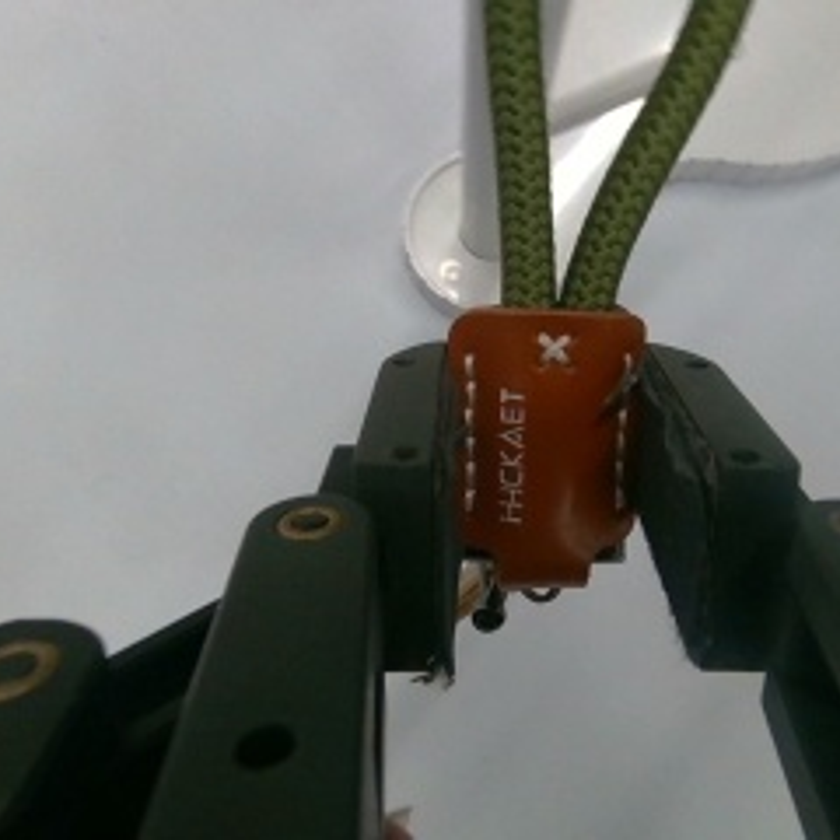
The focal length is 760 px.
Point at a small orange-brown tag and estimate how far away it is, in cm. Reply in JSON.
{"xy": [544, 362], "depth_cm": 10.0}
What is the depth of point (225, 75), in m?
0.27
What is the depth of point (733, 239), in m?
0.27
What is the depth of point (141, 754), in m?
0.06
